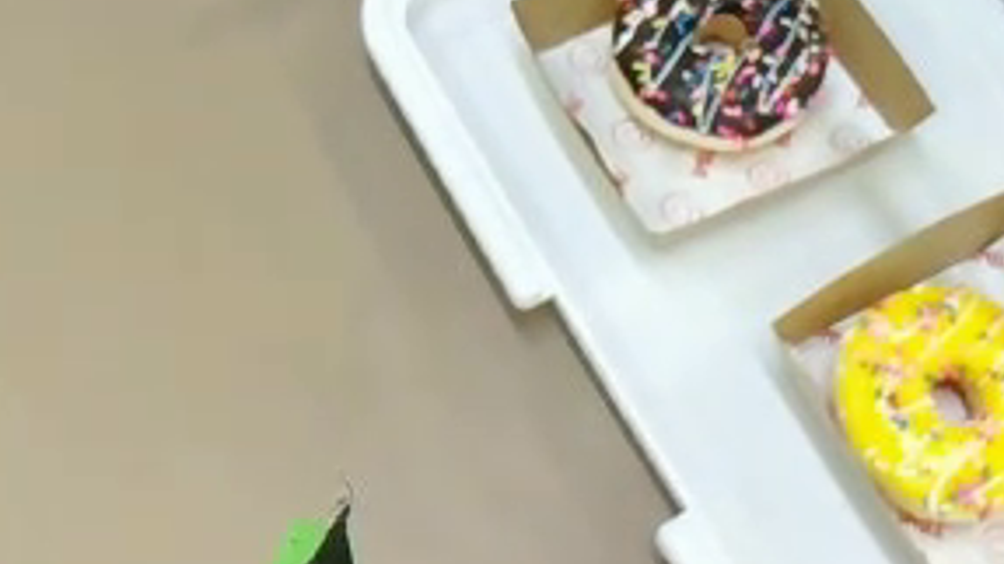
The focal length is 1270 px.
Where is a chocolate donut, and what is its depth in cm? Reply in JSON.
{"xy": [722, 54], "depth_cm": 52.7}
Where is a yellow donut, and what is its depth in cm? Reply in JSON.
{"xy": [925, 341], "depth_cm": 46.7}
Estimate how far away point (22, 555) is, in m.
0.422
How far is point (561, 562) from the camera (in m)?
0.449
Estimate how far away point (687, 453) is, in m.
0.466
